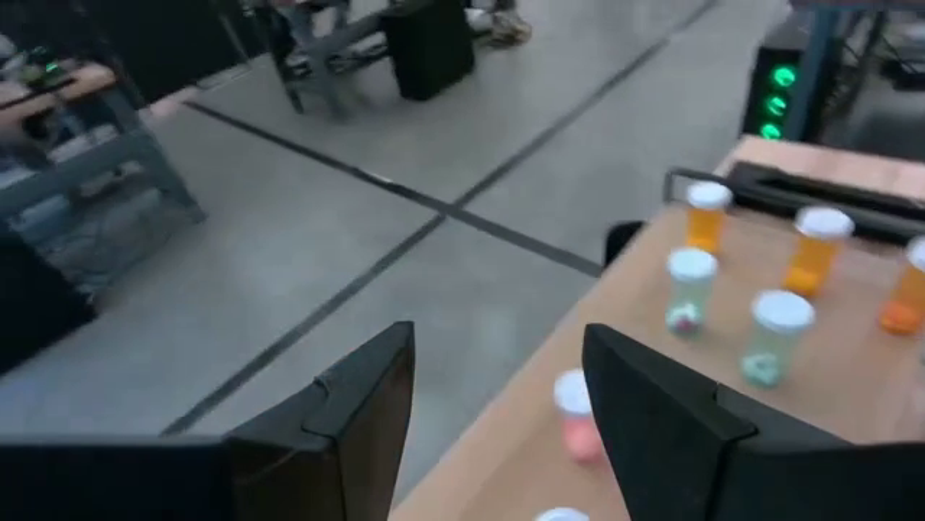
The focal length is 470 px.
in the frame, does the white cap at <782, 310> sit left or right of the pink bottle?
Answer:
right
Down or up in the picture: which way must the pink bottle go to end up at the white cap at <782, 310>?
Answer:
up
